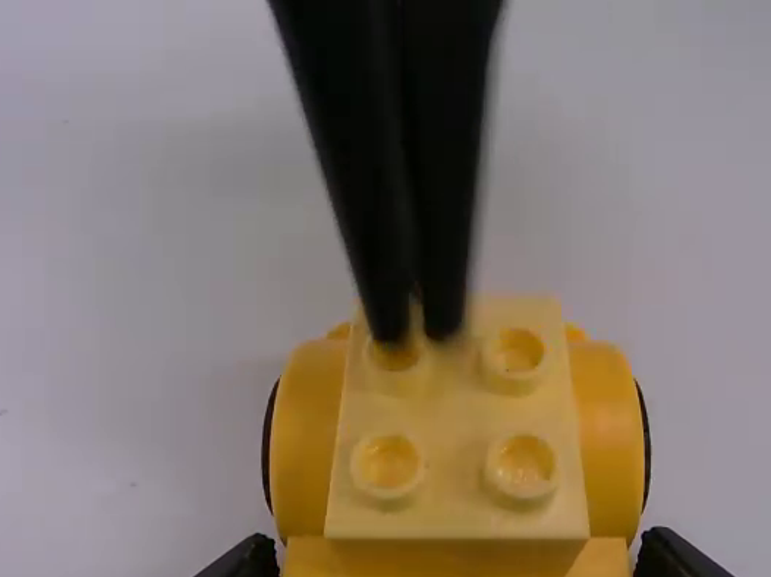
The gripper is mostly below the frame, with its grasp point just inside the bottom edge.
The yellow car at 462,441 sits 3 cm from the gripper's fingertips.
